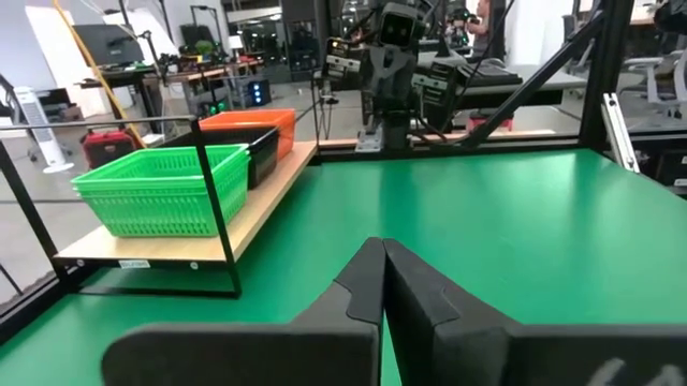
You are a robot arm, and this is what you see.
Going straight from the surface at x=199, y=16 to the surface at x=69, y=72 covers 67.9 inches.
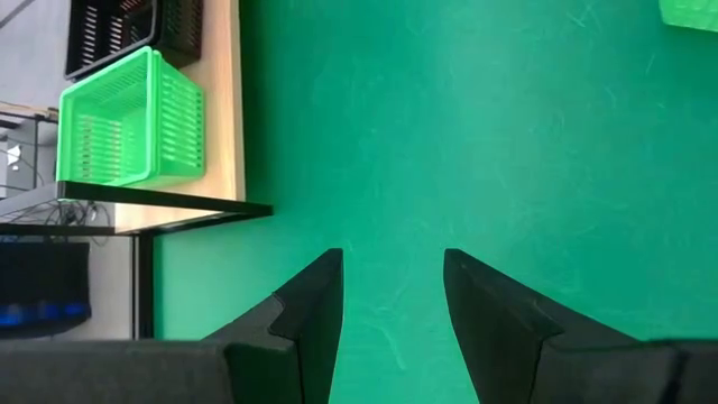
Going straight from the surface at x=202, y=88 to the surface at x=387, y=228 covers 9.2 inches.
